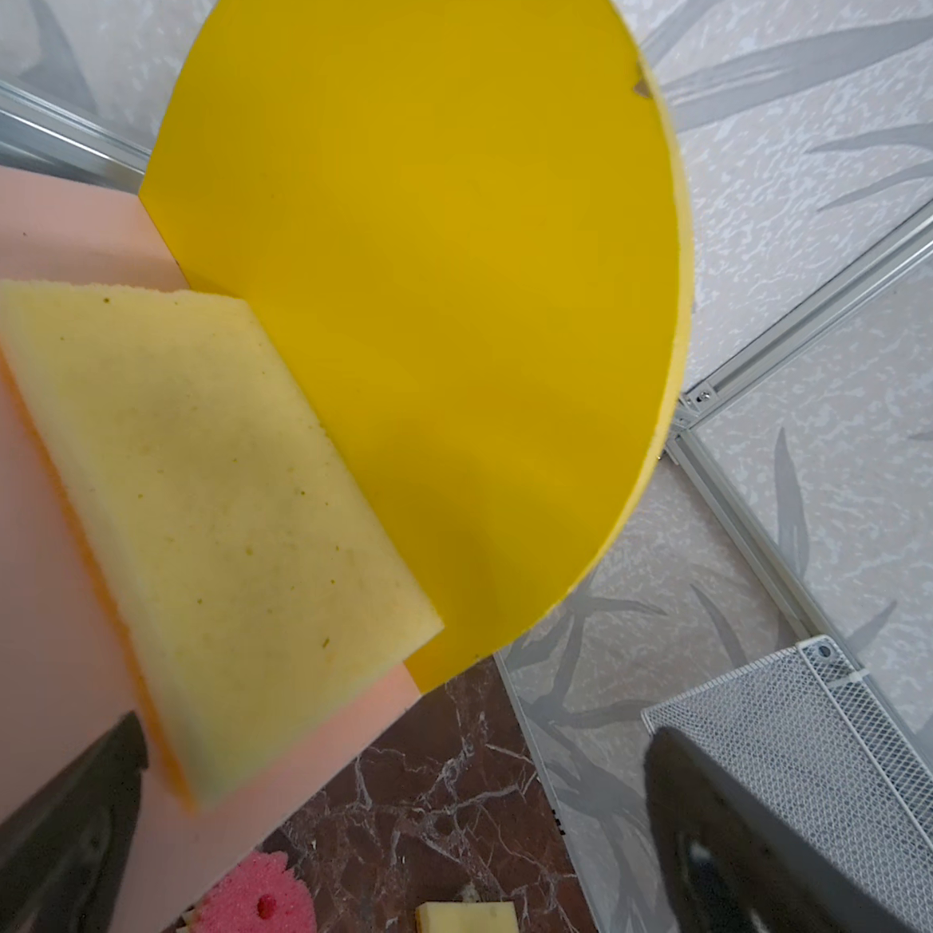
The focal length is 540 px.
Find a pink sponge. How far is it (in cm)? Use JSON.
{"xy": [258, 901], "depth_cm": 42.6}
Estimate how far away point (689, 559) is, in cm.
66.7
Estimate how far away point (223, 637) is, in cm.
10.7
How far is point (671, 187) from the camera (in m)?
0.099
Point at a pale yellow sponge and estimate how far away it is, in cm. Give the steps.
Pixel: (274, 605)
Endpoints: (58, 284), (323, 719)
Apparent span = sqrt((323 - 58)^2 + (719 - 284)^2) = 509 px
Physical span: about 11.4 cm
Depth = focal length * physical span / apparent span = 540 * 11.4 / 509 = 12.1 cm
